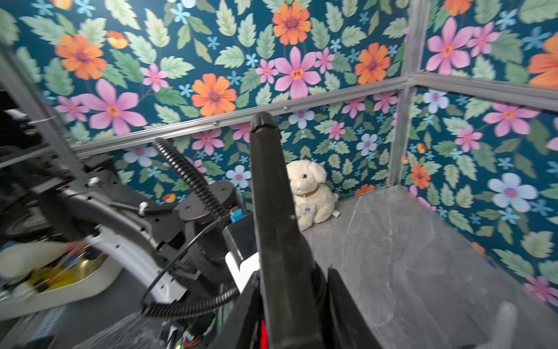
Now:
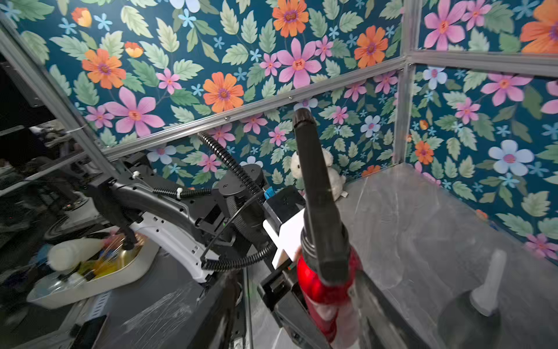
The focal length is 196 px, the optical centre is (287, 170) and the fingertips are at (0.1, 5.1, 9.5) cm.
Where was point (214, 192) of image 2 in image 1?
[175, 214]
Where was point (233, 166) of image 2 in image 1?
[195, 186]
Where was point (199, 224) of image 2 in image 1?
[162, 249]
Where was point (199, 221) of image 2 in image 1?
[162, 246]
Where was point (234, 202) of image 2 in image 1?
[193, 229]
